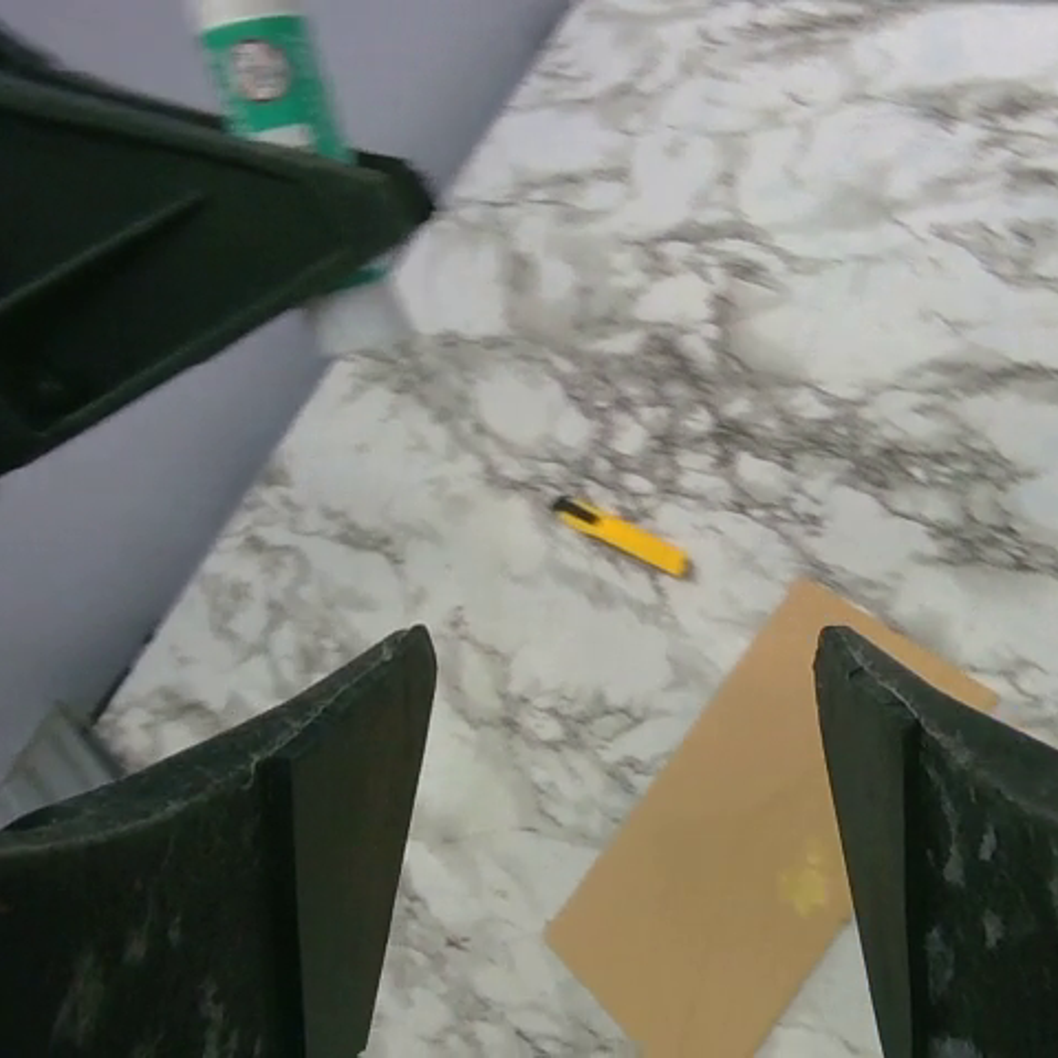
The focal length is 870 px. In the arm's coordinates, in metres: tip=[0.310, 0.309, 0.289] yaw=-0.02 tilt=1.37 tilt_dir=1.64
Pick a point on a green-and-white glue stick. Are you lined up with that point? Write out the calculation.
Green-and-white glue stick: at (258, 42)
Going straight down, the gripper lands at: (912, 848)
Error right in the picture ≈ -0.037 m
Error up in the picture ≈ 0.094 m
Picture right, in the arm's axes = (cos(yaw), sin(yaw)) = (cos(-0.02), sin(-0.02)) = (1.000, -0.020)
Picture up, in the arm's axes = (-sin(yaw), cos(yaw)) = (0.020, 1.000)
Move = error right × picture right + error up × picture up = -0.037 × (1.000, -0.020) + 0.094 × (0.020, 1.000) = (-0.035, 0.095) m
New position = tip + move = (0.310, 0.309) + (-0.035, 0.095) = (0.275, 0.404) m
Length of the move = √((-0.035)² + 0.095²) = 0.101 m
Lined up (within 0.02 m)? 0.101 ≥ 0.02, so no
